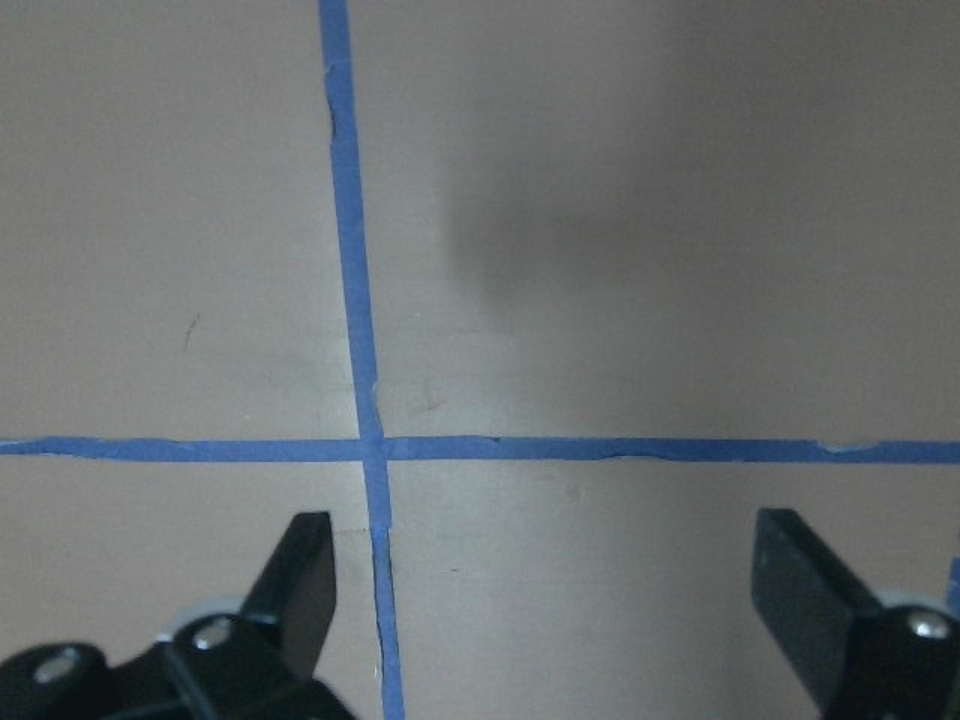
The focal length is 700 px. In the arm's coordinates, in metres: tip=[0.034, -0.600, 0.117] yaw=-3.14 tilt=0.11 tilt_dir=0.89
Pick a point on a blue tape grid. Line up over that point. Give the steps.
Blue tape grid: at (375, 450)
Spot straight below the gripper: (549, 369)
Error right in the picture: about -0.071 m
Error up in the picture: about -0.036 m
Picture right, in the arm's axes = (cos(yaw), sin(yaw)) = (cos(-3.14), sin(-3.14)) = (-1.000, -0.002)
Picture up, in the arm's axes = (-sin(yaw), cos(yaw)) = (0.002, -1.000)
Move = error right * picture right + error up * picture up = -0.071 * (-1.000, -0.002) + (-0.036) * (0.002, -1.000) = (0.071, 0.036) m
New position = tip + move = (0.034, -0.600) + (0.071, 0.036) = (0.105, -0.564) m
Length of the move = sqrt(0.071^2 + 0.036^2) = 0.080 m
Lined up to begin with (within 0.02 m)? 0.080 >= 0.02, so no
